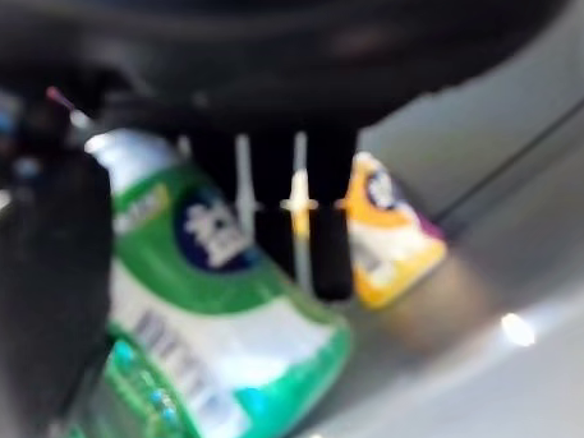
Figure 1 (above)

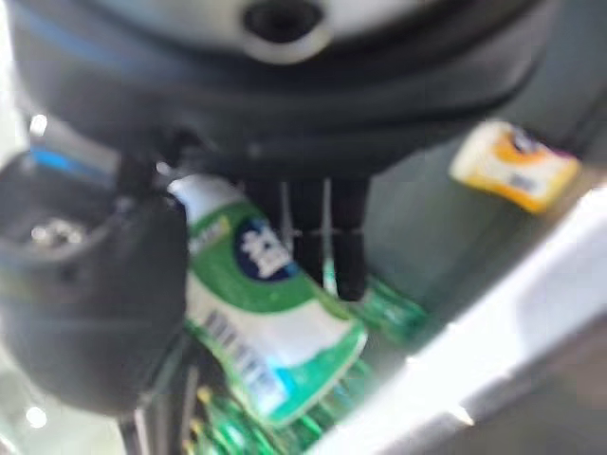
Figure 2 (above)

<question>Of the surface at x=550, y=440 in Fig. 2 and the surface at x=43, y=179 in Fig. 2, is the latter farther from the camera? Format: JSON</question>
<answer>{"answer": false}</answer>
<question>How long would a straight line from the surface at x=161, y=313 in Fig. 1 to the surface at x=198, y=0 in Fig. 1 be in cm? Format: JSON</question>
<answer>{"answer_cm": 6.0}</answer>
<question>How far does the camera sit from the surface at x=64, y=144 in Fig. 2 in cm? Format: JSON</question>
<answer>{"answer_cm": 5.2}</answer>
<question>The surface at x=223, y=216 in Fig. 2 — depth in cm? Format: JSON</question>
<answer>{"answer_cm": 8.6}</answer>
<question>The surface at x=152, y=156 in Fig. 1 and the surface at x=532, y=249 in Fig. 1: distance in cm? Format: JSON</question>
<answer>{"answer_cm": 9.5}</answer>
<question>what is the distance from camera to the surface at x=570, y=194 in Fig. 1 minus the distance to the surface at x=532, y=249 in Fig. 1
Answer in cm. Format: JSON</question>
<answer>{"answer_cm": 3.1}</answer>
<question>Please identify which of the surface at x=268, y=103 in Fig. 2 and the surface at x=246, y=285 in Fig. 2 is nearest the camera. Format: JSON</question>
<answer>{"answer": "surface at x=268, y=103 in Fig. 2"}</answer>
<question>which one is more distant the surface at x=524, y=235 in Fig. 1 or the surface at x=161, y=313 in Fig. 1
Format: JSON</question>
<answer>{"answer": "surface at x=524, y=235 in Fig. 1"}</answer>
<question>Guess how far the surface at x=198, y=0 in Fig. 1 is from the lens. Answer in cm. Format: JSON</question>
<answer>{"answer_cm": 4.4}</answer>
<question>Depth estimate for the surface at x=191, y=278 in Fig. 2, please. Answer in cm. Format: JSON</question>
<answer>{"answer_cm": 8.1}</answer>
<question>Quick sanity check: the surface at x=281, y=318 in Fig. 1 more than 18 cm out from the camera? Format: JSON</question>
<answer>{"answer": false}</answer>
